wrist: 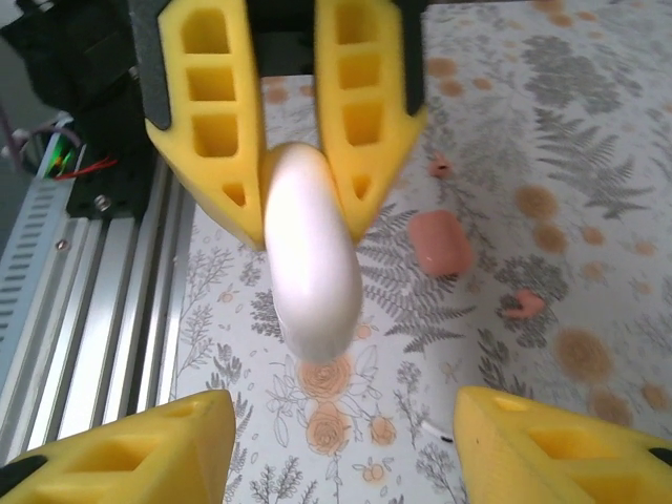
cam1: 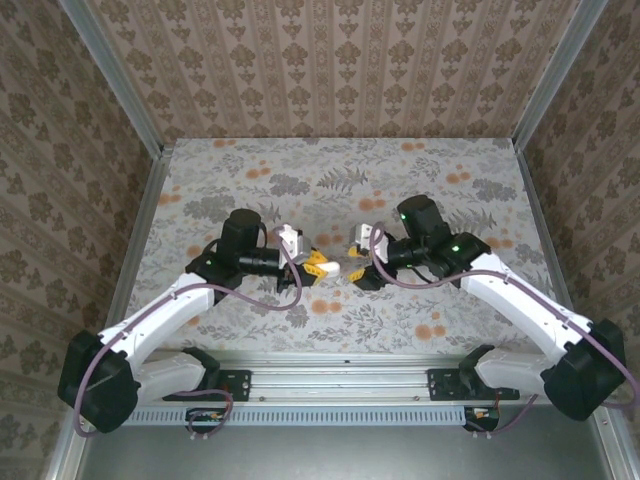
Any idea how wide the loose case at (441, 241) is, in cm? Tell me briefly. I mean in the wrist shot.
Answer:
4.8 cm, roughly.
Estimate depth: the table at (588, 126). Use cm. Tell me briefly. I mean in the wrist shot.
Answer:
Somewhere near 44.0 cm.
